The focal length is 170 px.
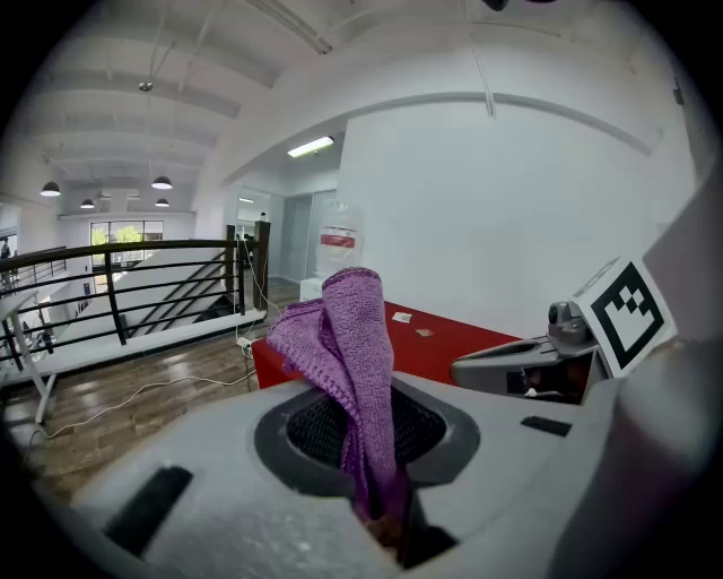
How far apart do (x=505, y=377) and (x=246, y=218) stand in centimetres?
469.4

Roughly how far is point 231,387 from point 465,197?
6.629ft

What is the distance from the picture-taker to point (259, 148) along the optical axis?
162.1cm

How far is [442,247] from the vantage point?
0.887 meters

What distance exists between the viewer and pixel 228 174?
83.48 inches

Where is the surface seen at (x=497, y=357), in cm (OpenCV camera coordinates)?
(12.9, 6.6, 13.1)

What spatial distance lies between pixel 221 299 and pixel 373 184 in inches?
103.64

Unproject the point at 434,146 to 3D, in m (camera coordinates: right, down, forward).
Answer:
(0.435, -0.862, 0.814)

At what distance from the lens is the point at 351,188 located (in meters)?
1.121

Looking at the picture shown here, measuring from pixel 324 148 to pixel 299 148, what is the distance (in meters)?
0.527

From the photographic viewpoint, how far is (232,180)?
7.569 ft

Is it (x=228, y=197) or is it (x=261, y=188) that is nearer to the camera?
(x=228, y=197)

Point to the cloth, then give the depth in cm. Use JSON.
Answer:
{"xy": [350, 338], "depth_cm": 7.7}

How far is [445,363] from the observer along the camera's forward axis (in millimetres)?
502

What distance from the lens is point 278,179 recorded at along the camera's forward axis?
11.995 ft

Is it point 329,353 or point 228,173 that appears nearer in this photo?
point 329,353

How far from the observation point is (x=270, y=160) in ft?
5.877

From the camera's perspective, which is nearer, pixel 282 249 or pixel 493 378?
pixel 493 378
